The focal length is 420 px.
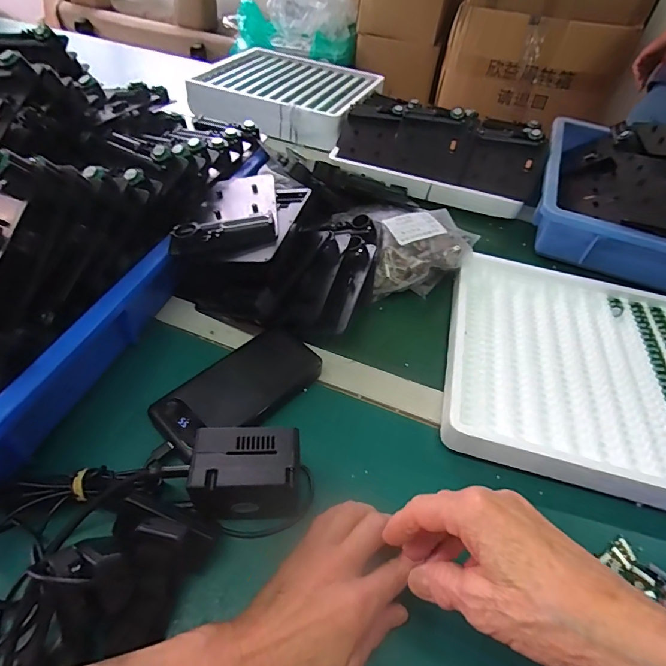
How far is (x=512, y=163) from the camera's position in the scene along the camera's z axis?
69.8cm

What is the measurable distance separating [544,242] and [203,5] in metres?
2.495

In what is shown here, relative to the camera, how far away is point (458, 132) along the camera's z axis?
69.5cm

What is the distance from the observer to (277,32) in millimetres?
2046

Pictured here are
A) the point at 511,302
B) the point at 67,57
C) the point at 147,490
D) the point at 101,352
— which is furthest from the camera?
the point at 67,57

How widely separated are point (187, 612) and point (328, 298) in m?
0.292

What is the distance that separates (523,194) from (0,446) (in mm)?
718

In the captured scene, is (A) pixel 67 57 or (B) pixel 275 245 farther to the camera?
(A) pixel 67 57

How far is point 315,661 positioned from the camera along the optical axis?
0.242 meters

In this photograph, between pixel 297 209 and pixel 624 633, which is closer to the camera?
pixel 624 633

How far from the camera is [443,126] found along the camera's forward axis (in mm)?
696

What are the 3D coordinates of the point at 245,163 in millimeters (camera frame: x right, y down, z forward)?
(-122, -235, 577)

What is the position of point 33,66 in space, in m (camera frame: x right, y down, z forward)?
(-0.304, -0.271, 0.423)

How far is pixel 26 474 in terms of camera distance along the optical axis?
331mm

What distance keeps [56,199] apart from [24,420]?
0.167 meters

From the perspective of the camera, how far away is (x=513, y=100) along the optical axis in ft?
5.564

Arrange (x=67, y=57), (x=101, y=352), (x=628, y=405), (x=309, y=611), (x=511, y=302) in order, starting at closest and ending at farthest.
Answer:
(x=309, y=611) → (x=101, y=352) → (x=628, y=405) → (x=511, y=302) → (x=67, y=57)

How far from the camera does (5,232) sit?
0.992ft

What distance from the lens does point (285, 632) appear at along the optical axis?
0.815 feet

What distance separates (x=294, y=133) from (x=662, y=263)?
2.072 feet

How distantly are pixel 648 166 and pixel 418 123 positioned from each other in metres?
0.358

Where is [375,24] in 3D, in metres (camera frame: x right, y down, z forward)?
(0.189, -1.379, 1.863)

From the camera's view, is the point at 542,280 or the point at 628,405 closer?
the point at 628,405
